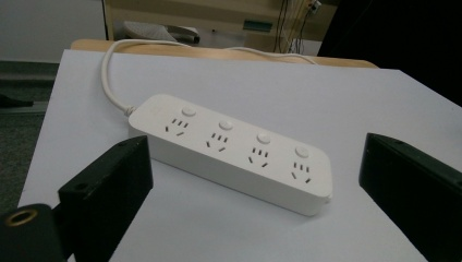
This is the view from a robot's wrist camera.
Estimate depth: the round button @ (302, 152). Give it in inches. 9.5 inches.
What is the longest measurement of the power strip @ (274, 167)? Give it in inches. 7.8 inches.
